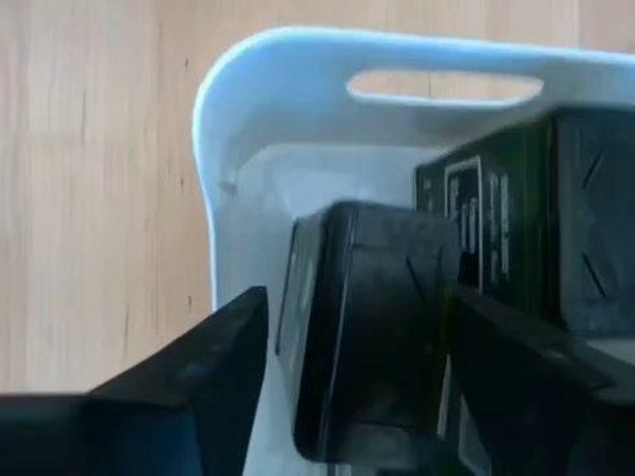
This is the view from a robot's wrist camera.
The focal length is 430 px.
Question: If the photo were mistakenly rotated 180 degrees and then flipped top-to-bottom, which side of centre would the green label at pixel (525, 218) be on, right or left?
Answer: Left

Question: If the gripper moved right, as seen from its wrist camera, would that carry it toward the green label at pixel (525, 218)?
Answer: Yes

